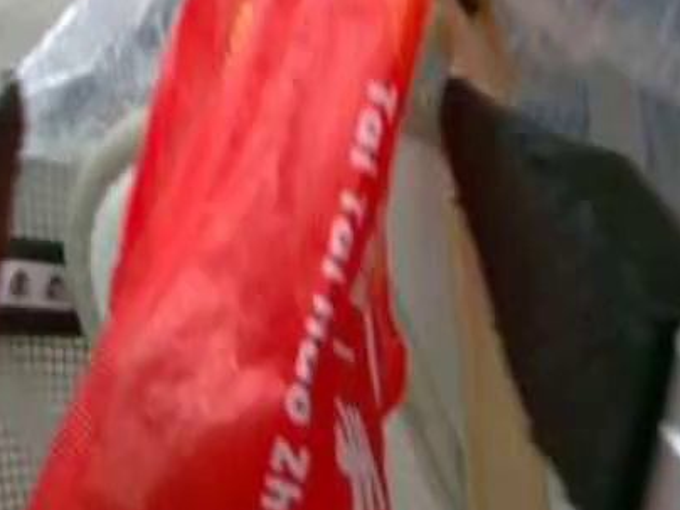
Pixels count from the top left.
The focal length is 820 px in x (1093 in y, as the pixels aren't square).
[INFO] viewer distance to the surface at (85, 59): 22.0 cm
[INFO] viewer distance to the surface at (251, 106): 13.0 cm
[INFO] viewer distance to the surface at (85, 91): 22.0 cm
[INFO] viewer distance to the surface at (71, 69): 22.0 cm
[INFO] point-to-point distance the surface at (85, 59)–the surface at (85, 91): 0.7 cm
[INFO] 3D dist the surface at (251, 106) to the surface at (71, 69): 11.1 cm
